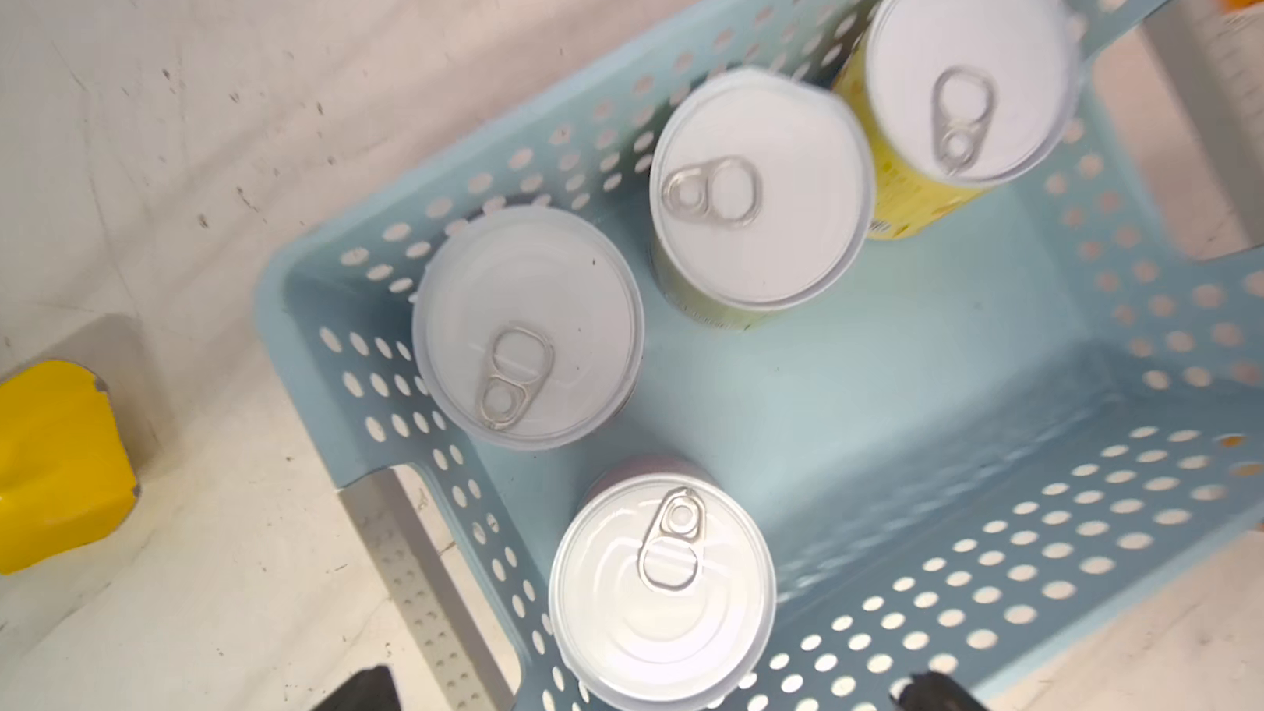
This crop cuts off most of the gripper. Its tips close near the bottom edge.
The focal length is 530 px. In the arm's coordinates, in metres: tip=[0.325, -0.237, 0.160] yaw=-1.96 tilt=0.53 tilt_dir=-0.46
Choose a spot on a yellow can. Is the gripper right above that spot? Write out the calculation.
Yellow can: at (961, 81)
Going straight down, the gripper lands at: (646, 581)
Offset right in the picture ~ 0.108 m
Offset up in the picture ~ 0.159 m
Picture right, in the arm's axes = (cos(yaw), sin(yaw)) = (cos(-1.96), sin(-1.96)) = (-0.379, -0.925)
Picture up, in the arm's axes = (-sin(yaw), cos(yaw)) = (0.925, -0.379)
Move = offset right * picture right + offset up * picture up = 0.108 * (-0.379, -0.925) + 0.159 * (0.925, -0.379) = (0.106, -0.160) m
Goal = tip + move = (0.325, -0.237) + (0.106, -0.160) = (0.431, -0.397) m
Distance to move = sqrt(0.106**2 + (-0.160)**2) = 0.192 m
Lined up (within 0.02 m)? 0.192 >= 0.02, so no
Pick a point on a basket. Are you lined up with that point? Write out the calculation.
Basket: at (997, 435)
Going straight down, the gripper lands at: (646, 581)
Offset right in the picture ~ 0.163 m
Offset up in the picture ~ 0.045 m
Picture right, in the arm's axes = (cos(yaw), sin(yaw)) = (cos(-1.96), sin(-1.96)) = (-0.379, -0.925)
Picture up, in the arm's axes = (-sin(yaw), cos(yaw)) = (0.925, -0.379)
Move = offset right * picture right + offset up * picture up = 0.163 * (-0.379, -0.925) + 0.045 * (0.925, -0.379) = (-0.020, -0.168) m
Goal = tip + move = (0.325, -0.237) + (-0.020, -0.168) = (0.305, -0.405) m
Distance to move = sqrt((-0.020)**2 + (-0.168)**2) = 0.169 m
Lined up (within 0.02 m)? 0.169 >= 0.02, so no
